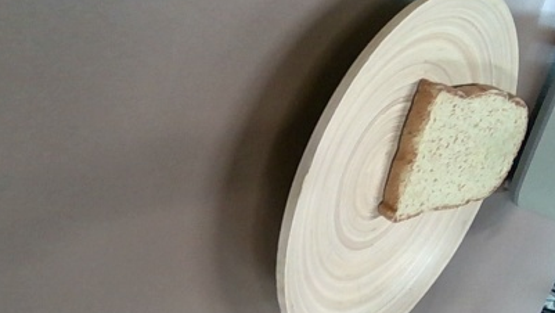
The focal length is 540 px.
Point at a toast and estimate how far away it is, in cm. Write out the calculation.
Pixel: (456, 147)
Edge pixels: (439, 210), (478, 83)
Size in the image = sqrt((478 - 439)^2 + (210 - 83)^2) = 133 px
True size: about 11.0 cm
Distance from the camera = focal length * true size / size in the image = 540 * 11.0 / 133 = 44.7 cm
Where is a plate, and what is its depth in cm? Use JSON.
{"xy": [356, 237], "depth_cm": 43.6}
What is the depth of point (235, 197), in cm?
33.6
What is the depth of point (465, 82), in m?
0.439
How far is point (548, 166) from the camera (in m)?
0.655
